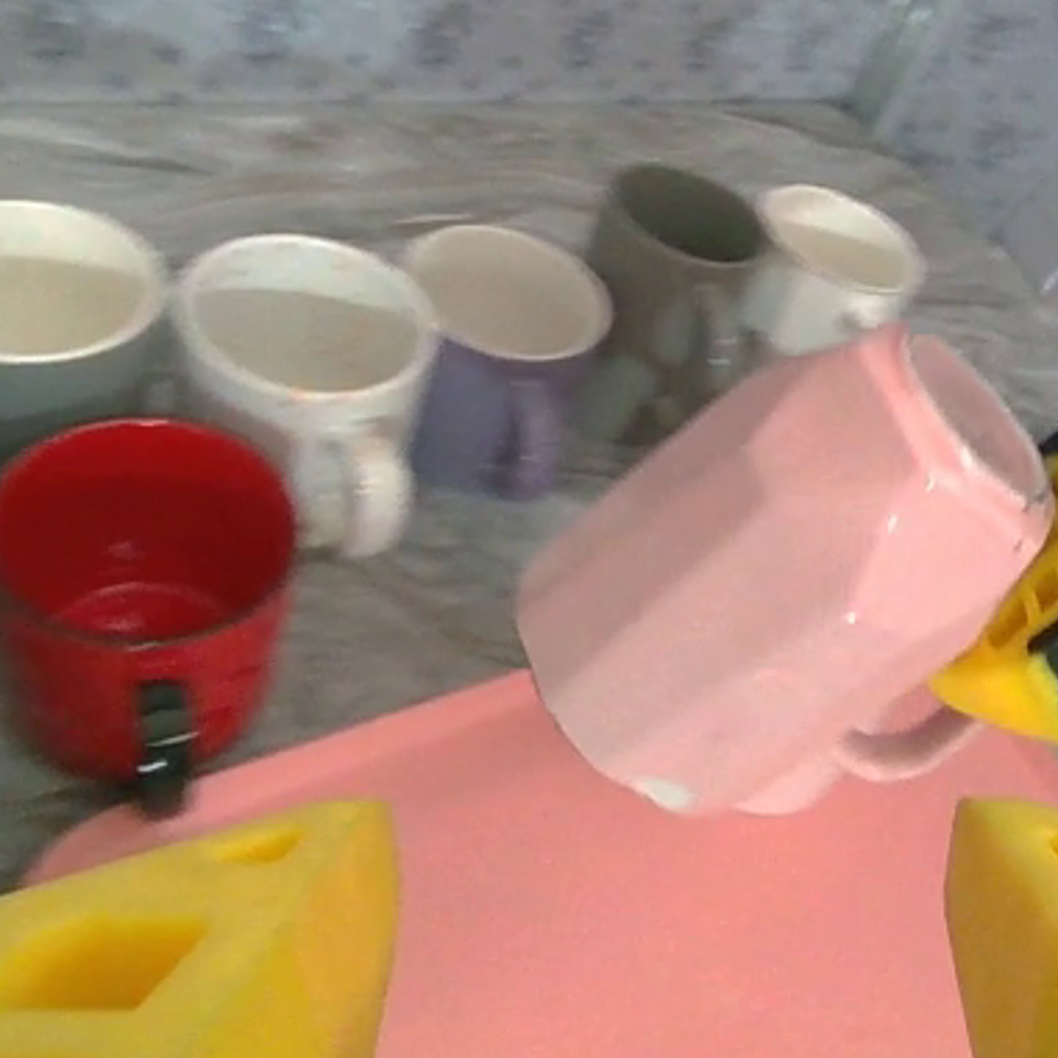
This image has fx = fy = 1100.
Q1. Before I do anything, I need to know how wide the pink mug located at <739, 625> is.
A1. About 4.8 inches.

Q2. Distance of the red mug located at <137, 535> from the lens?
A2. About 14.6 inches.

